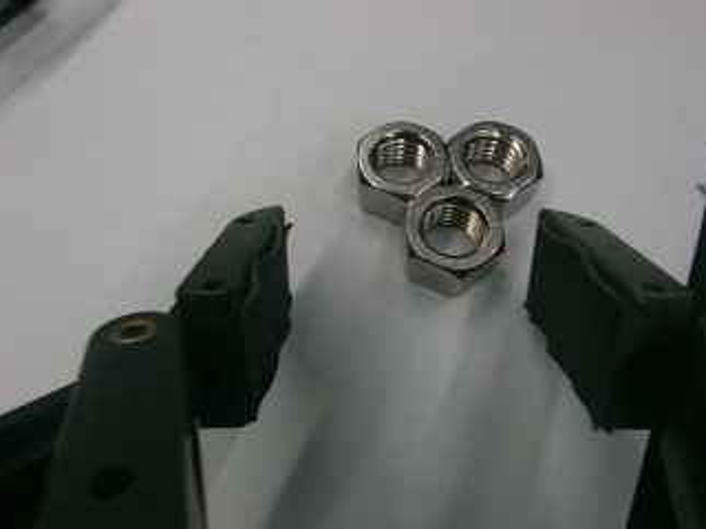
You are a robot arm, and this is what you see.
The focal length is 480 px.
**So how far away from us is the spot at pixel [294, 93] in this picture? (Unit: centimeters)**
~13.5 cm

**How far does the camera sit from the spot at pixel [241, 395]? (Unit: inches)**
~2.9 in

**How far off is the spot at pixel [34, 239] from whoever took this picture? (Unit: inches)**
~4.6 in

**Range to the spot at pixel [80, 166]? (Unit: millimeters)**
~127 mm

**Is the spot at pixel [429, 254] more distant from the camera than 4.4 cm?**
Yes

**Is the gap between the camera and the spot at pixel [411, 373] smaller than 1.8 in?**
No

